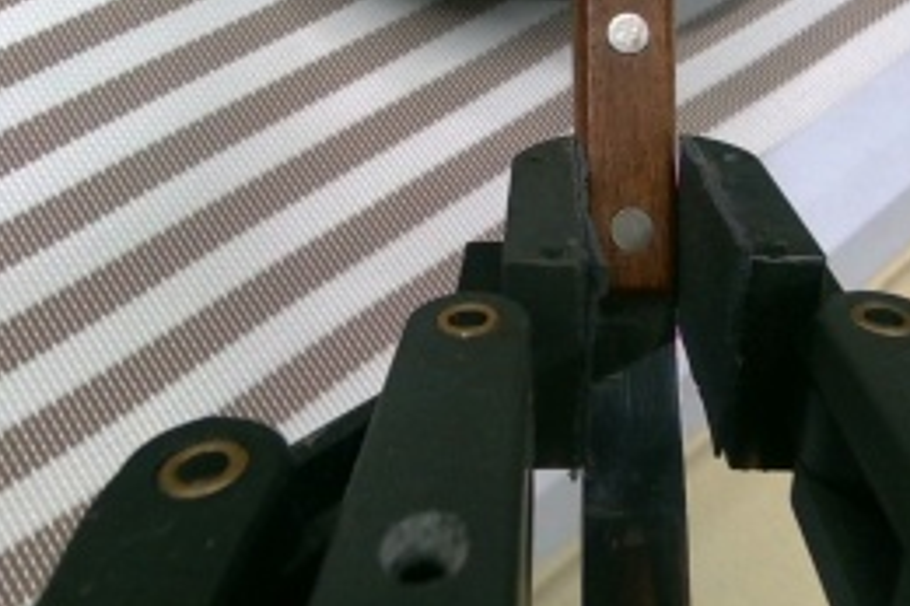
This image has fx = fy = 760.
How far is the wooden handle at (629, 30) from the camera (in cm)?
10.1
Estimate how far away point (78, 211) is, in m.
0.184
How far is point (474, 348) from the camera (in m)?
0.069
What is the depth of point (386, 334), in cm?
18.6
